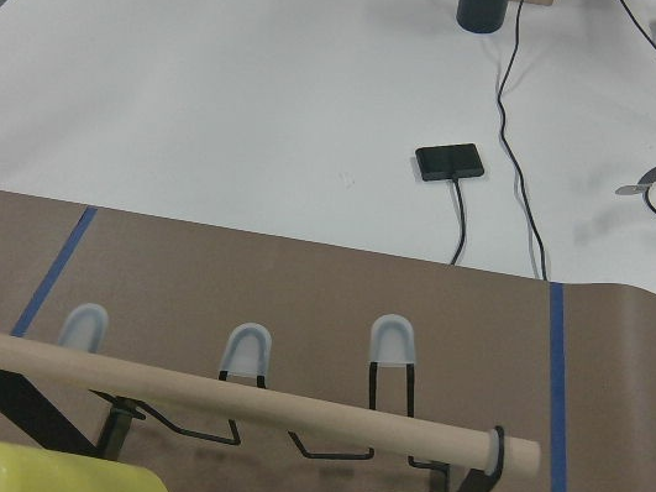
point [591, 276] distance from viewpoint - 58.6 cm.
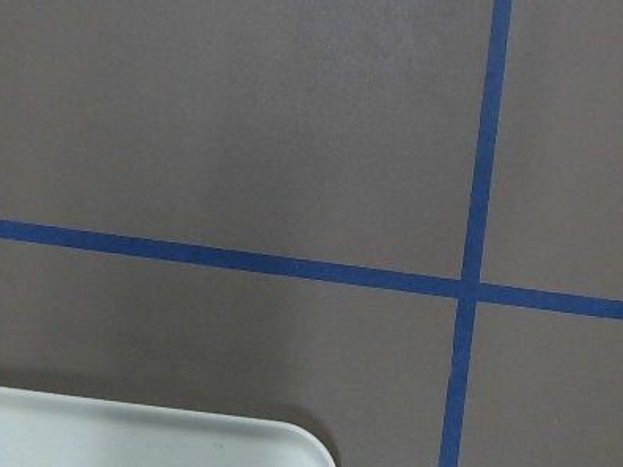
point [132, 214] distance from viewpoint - 39.6 cm.
